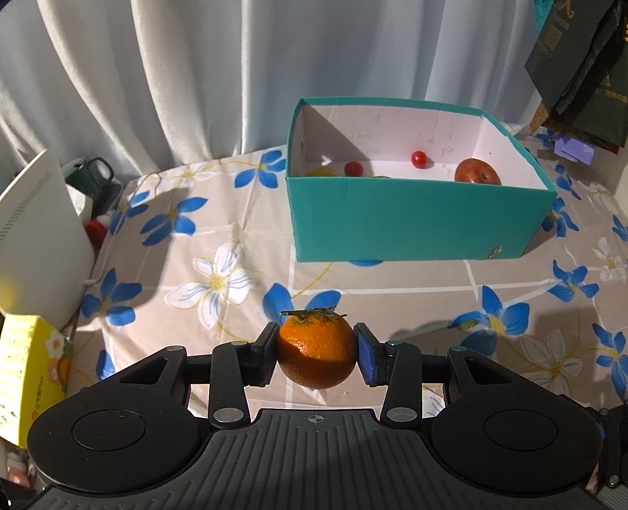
[request] Find the distance between the counter at pixel x=393, y=290 and the camera. Report lengths in centimetres.
[reply] 28.9 centimetres
[request] How far is the spot at pixel x=451, y=58 from the orange at pixel x=316, y=352 in centimetres?
[reply] 55.3 centimetres
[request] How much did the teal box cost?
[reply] I can't tell the price of the box from the photo.
[request] Okay, the box at pixel x=416, y=220 versus the orange at pixel x=316, y=352: which one's closer to the camera?
[reply] the orange
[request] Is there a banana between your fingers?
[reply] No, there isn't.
[request] At what distance from the camera does the spot at pixel x=391, y=128 appear in centimetres?
[reply] 39.4 centimetres
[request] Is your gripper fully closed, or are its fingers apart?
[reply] The fingers are apart, with an orange fruit between them.
